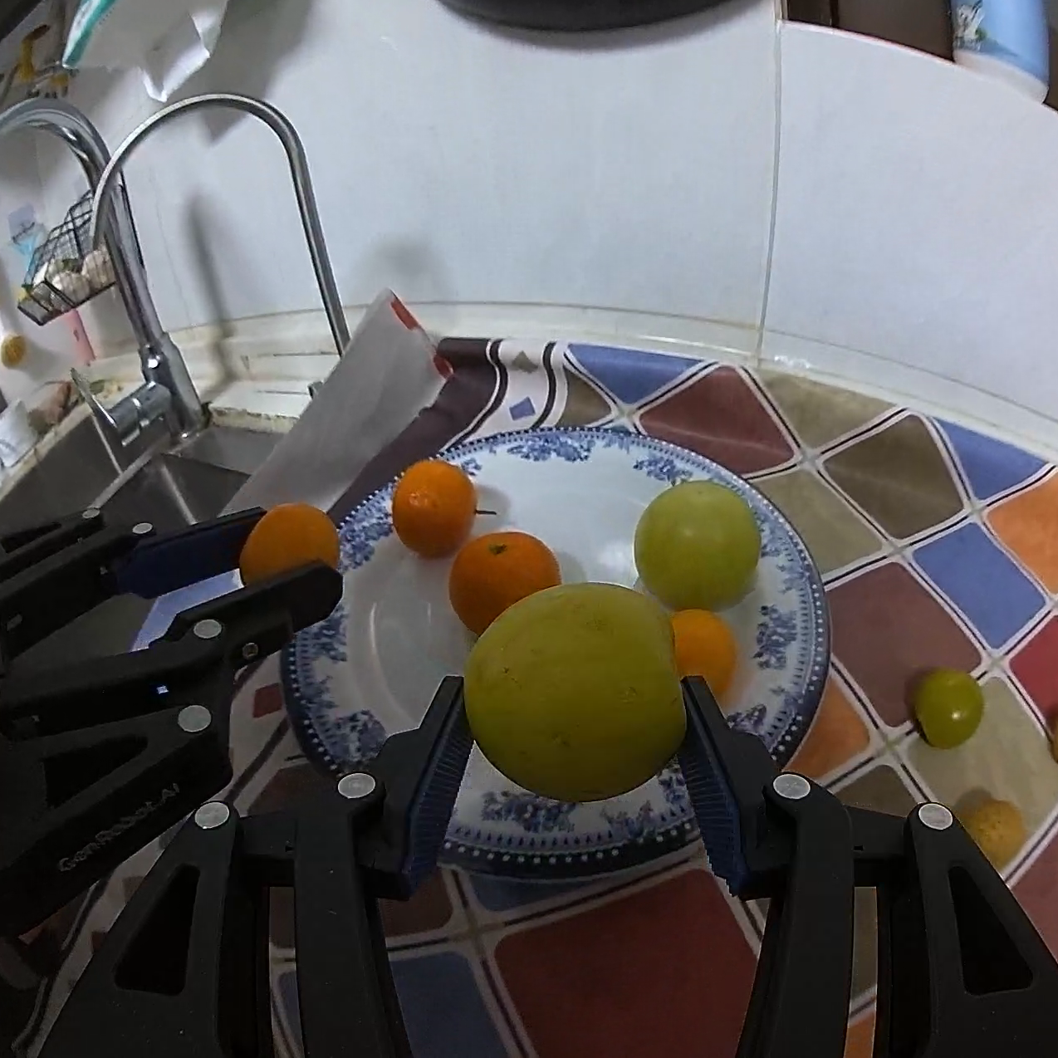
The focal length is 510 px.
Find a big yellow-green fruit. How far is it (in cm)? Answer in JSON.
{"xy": [572, 688], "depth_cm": 8.5}
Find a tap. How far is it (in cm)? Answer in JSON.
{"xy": [166, 396], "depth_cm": 34.4}
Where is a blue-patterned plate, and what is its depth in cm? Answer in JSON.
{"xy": [364, 673], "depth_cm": 17.6}
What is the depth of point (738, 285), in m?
0.243
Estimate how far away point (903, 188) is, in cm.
16.5
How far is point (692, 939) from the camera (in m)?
0.113
